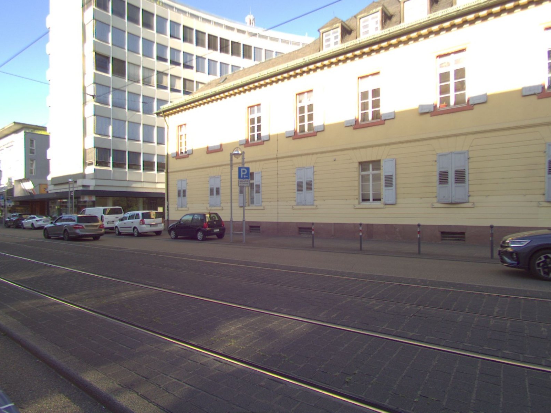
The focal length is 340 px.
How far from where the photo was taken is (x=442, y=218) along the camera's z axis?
1477cm

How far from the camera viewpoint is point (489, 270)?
8706 millimetres

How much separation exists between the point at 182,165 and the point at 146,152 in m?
15.9

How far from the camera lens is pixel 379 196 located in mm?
16922

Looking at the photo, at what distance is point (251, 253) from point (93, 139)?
2863 centimetres

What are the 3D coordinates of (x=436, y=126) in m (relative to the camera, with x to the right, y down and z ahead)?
(6.68, -3.25, 14.86)

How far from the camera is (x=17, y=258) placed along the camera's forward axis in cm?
1069

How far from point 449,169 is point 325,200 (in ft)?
18.9

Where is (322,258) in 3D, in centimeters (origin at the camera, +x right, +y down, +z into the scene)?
(150, 164, 1130)

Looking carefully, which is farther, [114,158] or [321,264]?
[114,158]

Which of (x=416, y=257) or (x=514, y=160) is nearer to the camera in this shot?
(x=416, y=257)

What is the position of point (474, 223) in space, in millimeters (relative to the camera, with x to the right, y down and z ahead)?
(7778, 669, 14090)

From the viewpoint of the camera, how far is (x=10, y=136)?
5360 cm

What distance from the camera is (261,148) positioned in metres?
20.4

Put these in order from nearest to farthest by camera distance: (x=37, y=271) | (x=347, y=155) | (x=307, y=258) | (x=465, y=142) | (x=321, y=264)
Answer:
(x=37, y=271) → (x=321, y=264) → (x=307, y=258) → (x=465, y=142) → (x=347, y=155)

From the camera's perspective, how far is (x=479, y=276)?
8.03 meters

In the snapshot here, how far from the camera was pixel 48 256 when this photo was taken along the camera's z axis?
35.5 ft

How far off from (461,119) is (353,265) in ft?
28.6

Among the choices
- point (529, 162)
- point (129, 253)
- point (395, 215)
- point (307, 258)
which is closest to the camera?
point (307, 258)

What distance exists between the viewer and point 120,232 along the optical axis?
2255 cm

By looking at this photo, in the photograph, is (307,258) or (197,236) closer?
(307,258)

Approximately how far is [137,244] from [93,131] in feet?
74.3

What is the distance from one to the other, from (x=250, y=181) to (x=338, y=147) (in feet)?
15.6
